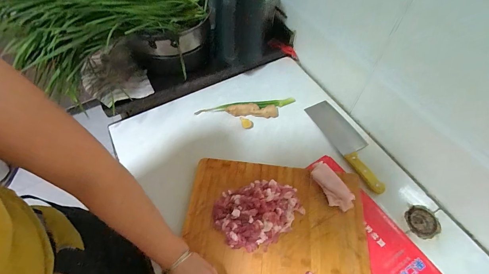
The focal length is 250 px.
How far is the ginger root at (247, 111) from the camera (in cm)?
70.7
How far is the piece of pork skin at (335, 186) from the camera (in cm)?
55.2
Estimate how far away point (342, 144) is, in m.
0.629
